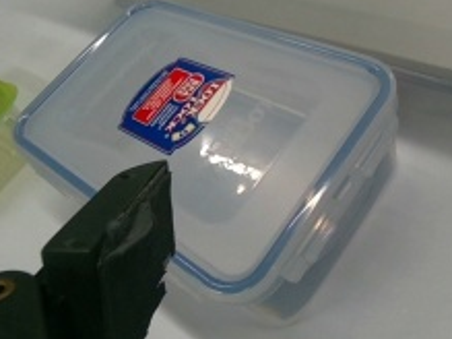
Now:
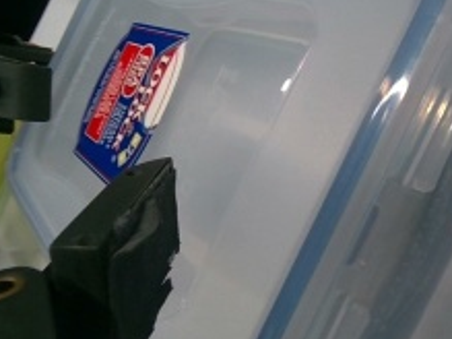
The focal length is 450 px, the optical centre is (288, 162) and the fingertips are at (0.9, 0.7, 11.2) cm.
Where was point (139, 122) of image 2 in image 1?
[192, 117]
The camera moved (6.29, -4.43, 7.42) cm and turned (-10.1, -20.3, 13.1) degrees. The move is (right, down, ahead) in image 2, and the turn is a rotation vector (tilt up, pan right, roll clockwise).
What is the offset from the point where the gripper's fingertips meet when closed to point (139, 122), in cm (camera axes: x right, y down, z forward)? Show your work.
In image 1: (192, 117)
Lens distortion: small
With the camera's turn undone = (192, 117) rotated by (10.1, 20.3, -13.1) degrees = (335, 41)
Shift in x = 335 − 139 = 196 px
Pixels from centre = 335 − 288 = 47 px
Depth = (focal length × move right − pixels from centre × move ahead) / shift = (450 × 6.29 − 47 × 7.42) / 196 = (2830.5 − 348.74) / 196 = 2481.76 / 196 = 12.7 cm
Right of the camera = (x − centre x) × depth / focal length = (139 − 288) × 12.7 / 450 = -4.2 cm
Down from the camera = (y − centre y) × depth / focal length = (122 − 162) × 12.7 / 450 = -1.1 cm
From the fingertips = (right, down, depth) − fingertips = (-4.2, -1.1, 12.7) − (0.9, 0.7, 11.2) = (-5.1, -1.8, 1.5) cm
Between the fingers? no
